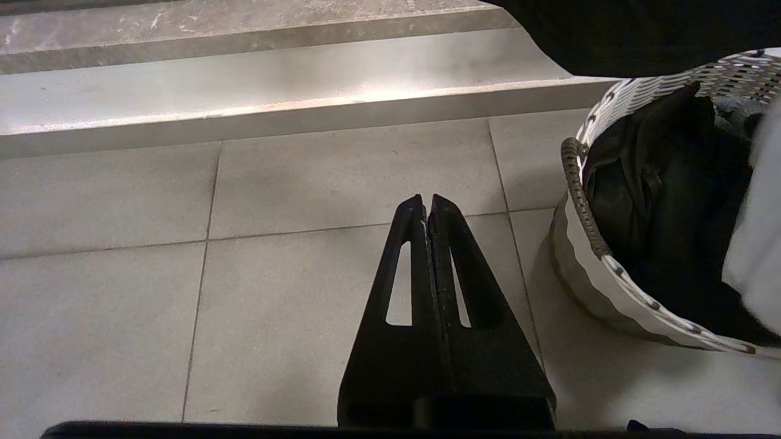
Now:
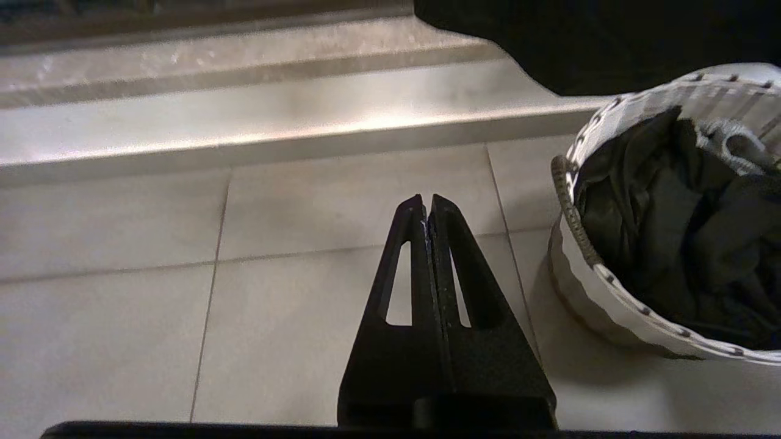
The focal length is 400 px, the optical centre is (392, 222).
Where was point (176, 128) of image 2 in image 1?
[160, 98]
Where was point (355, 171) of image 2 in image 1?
[351, 145]
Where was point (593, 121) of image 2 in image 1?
[605, 99]
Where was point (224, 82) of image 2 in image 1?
[209, 50]
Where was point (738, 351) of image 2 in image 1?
[750, 349]
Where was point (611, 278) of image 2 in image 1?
[620, 270]
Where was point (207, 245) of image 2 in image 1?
[197, 222]
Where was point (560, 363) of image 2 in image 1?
[558, 346]
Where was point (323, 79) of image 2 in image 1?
[316, 47]
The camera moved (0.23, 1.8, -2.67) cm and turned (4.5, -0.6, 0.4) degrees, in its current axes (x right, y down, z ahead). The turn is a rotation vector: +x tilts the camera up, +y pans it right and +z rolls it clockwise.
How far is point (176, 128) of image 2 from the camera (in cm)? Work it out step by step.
Same point in image 1: (160, 98)
Lens distortion: small
Corrected for the turn = (160, 98) rotated by (-4.5, 0.6, -0.4) degrees = (170, 134)
Shift in x = 170 − 176 = -6 px, too small to triangulate
Estimated depth ≈ 80.9 cm
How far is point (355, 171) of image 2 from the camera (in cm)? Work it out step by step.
Same point in image 1: (351, 145)
Lens distortion: small
Corrected for the turn = (351, 145) rotated by (-4.5, 0.6, -0.4) degrees = (355, 177)
Shift in y = 177 − 171 = 6 px, too small to triangulate
Estimated depth ≈ 89.2 cm
